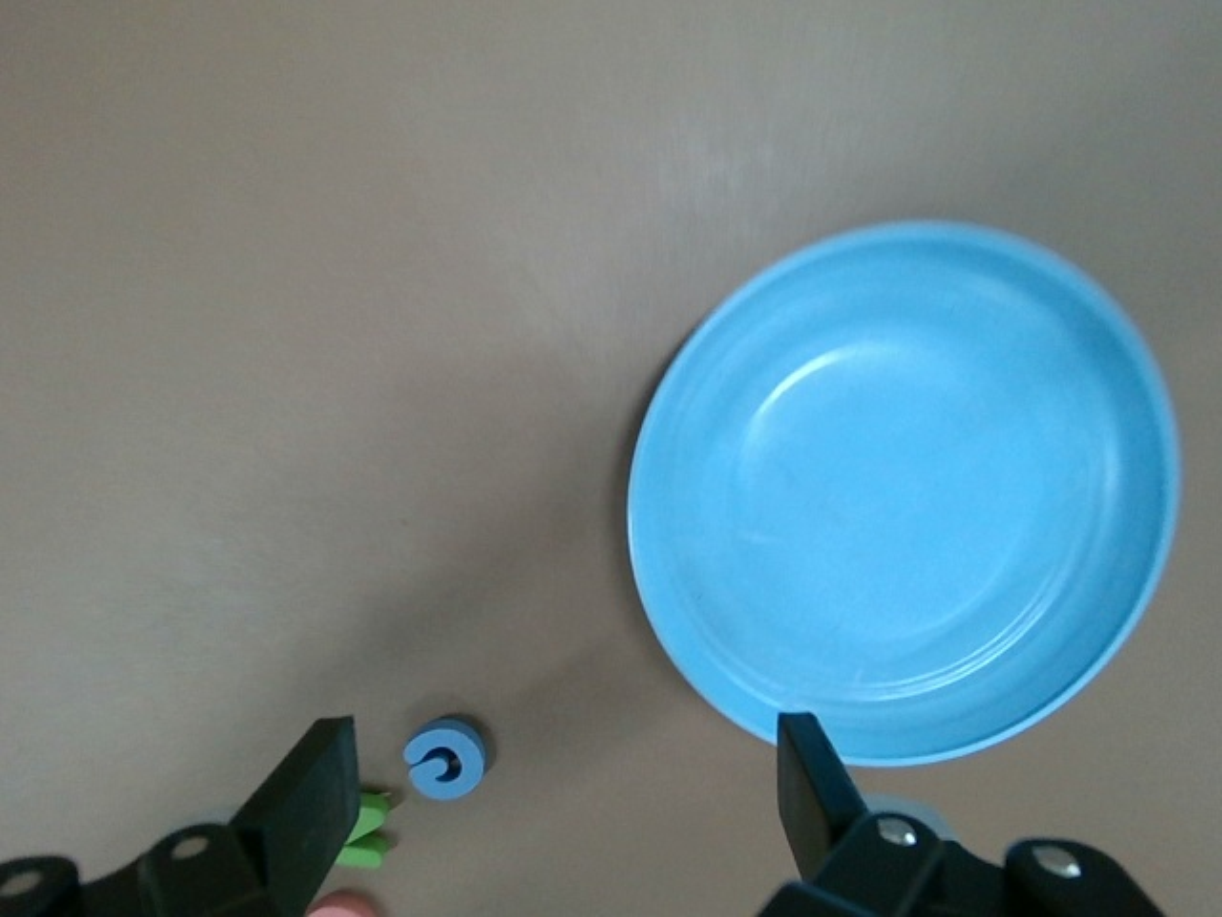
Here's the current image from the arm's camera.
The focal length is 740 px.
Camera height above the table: 27.7cm.
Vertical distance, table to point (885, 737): 1.7cm.
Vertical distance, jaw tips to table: 12.5cm.
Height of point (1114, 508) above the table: 1.5cm.
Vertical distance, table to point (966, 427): 0.0cm.
